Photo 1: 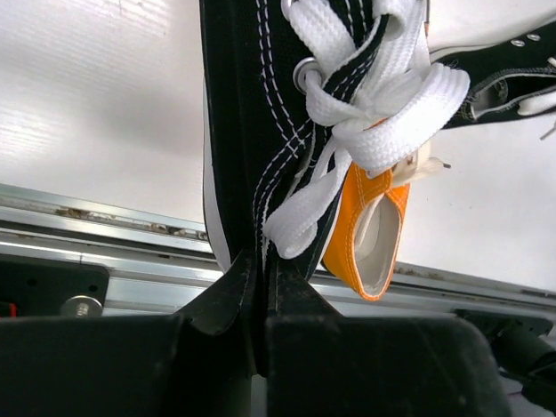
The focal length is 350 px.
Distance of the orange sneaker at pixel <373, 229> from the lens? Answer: 28.3 centimetres
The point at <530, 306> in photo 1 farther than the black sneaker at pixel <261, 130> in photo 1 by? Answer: 36.2 centimetres
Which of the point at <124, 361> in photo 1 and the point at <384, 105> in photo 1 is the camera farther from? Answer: the point at <384, 105> in photo 1
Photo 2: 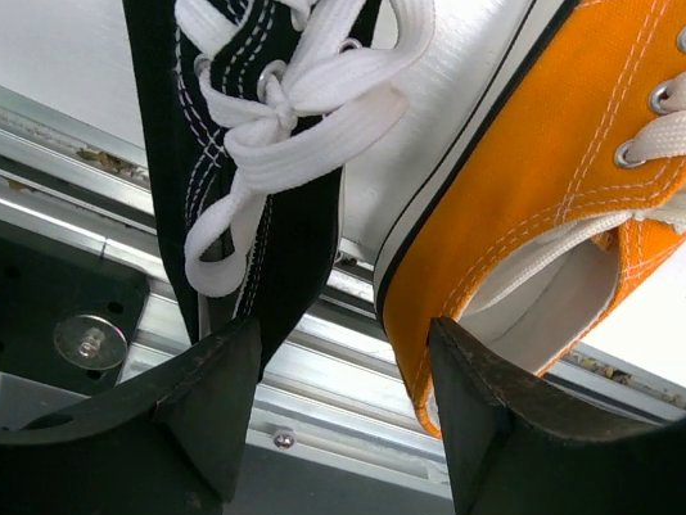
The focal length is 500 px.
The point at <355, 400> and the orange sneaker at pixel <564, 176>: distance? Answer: 15.9 centimetres
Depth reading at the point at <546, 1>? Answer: 15.4 centimetres
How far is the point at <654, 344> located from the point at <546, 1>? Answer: 17.9 centimetres
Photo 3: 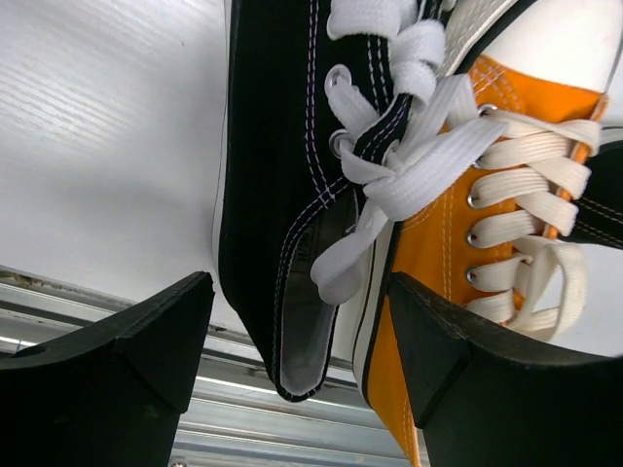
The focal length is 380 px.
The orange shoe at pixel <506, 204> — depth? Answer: 15.7 centimetres
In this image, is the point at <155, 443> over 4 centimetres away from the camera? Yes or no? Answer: yes
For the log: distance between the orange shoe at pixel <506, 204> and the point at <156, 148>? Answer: 15.2 centimetres
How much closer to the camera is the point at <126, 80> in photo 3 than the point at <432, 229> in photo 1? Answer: 21.6 centimetres
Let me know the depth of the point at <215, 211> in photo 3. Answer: 18.4 centimetres
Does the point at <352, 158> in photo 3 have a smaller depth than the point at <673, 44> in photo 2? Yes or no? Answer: yes
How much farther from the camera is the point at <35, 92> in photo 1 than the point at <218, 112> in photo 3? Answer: 5.0 centimetres
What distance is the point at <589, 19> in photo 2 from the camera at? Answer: 14.0 centimetres
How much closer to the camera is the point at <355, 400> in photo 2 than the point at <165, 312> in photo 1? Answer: 4.8 centimetres
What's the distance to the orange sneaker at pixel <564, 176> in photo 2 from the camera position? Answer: 13.9 centimetres
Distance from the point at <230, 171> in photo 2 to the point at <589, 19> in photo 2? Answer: 10.9 centimetres
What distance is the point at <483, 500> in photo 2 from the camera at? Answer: 8.5 centimetres
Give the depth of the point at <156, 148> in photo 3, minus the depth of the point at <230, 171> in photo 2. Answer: 4.7 centimetres
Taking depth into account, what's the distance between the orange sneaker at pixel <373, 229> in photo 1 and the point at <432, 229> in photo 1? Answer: 12.2 centimetres
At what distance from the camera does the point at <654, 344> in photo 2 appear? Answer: 24.4 centimetres
